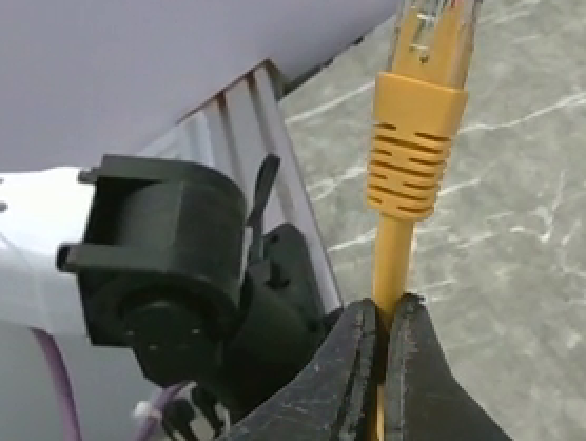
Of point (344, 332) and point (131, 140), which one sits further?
point (131, 140)

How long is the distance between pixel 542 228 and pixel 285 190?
0.200 m

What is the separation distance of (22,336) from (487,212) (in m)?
0.390

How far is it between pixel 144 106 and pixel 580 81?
364 millimetres

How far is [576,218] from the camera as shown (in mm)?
411

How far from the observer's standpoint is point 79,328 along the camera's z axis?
1.267ft

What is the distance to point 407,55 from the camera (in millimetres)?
127

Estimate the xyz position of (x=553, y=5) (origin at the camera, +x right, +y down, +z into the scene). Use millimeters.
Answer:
(167, -139, 517)

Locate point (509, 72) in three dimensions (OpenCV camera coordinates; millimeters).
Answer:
(135, -92, 505)

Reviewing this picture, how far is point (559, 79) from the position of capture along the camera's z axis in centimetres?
47.4

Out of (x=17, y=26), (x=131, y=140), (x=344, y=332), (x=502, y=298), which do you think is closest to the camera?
(x=344, y=332)

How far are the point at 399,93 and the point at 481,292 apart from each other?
310 mm

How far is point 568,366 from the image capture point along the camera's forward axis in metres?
0.368

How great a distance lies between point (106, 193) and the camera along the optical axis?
38.8 centimetres

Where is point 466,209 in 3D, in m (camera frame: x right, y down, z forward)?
(0.098, -0.006, 0.461)

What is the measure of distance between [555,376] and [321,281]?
16.8 cm

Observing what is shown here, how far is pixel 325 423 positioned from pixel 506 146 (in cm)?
40.2

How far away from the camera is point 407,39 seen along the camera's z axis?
0.127 metres

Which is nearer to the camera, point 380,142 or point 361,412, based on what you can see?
point 361,412

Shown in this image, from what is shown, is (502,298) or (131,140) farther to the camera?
(131,140)

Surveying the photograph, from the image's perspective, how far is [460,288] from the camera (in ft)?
1.419

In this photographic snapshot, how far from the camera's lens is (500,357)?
1.289ft

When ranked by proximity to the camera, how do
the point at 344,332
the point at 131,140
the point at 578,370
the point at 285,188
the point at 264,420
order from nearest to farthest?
the point at 264,420, the point at 344,332, the point at 578,370, the point at 285,188, the point at 131,140
